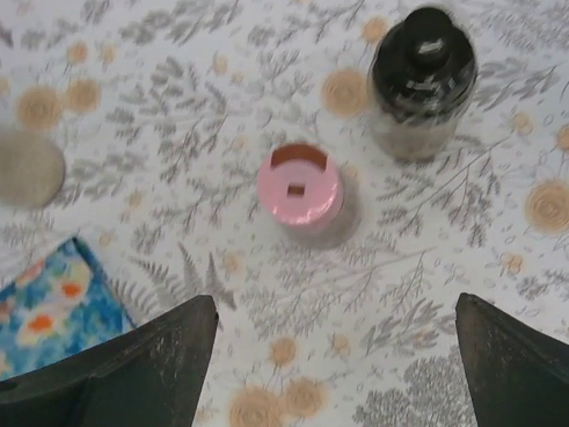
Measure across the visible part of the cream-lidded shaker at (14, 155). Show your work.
Actual span ≈ 6.5 cm
Endpoints: (6, 204), (19, 129)
Apparent span = sqrt((19 - 6)^2 + (204 - 129)^2) = 76 px
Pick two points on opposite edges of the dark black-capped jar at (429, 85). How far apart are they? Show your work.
Actual span ≈ 5.8 cm
Endpoints: (371, 69), (471, 98)
Apparent span = sqrt((471 - 371)^2 + (98 - 69)^2) = 104 px
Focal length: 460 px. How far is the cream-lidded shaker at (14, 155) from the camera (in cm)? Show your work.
Depth = focal length * actual span / apparent span = 460 * 6.5 / 76 = 39.3 cm
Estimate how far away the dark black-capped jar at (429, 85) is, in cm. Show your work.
Depth = focal length * actual span / apparent span = 460 * 5.8 / 104 = 25.7 cm
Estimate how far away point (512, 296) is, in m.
0.342
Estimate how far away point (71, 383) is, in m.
0.075
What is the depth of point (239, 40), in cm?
37.0
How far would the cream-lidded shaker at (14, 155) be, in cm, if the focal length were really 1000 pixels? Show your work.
Depth = focal length * actual span / apparent span = 1000 * 6.5 / 76 = 85.5 cm
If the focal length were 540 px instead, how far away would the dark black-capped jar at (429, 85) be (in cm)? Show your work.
Depth = focal length * actual span / apparent span = 540 * 5.8 / 104 = 30.1 cm
